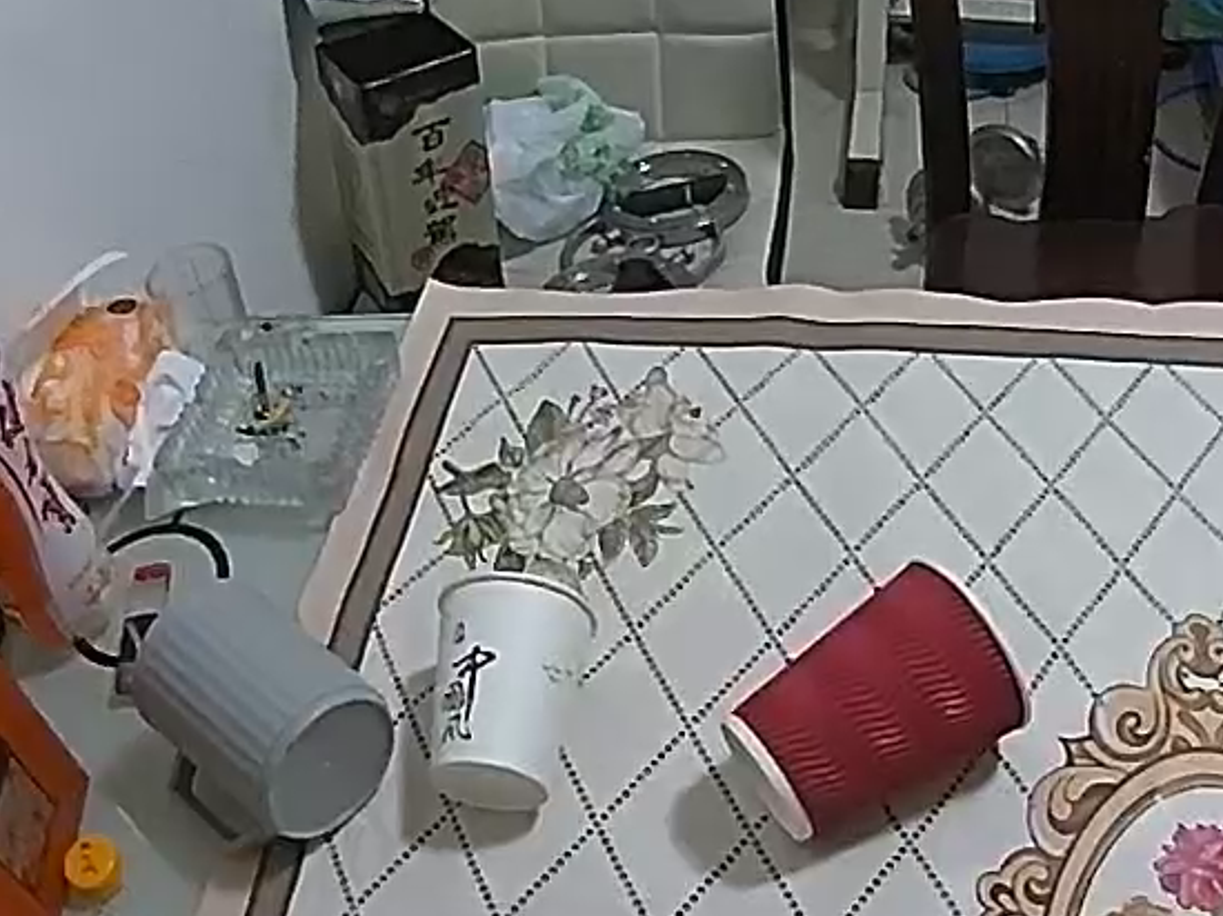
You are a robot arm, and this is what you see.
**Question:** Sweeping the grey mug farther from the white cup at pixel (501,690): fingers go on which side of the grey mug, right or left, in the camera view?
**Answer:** Right.

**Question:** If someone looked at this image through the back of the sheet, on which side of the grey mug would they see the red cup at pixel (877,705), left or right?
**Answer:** Left.

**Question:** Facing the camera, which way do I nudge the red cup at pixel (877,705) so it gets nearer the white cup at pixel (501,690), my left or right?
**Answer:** Right.

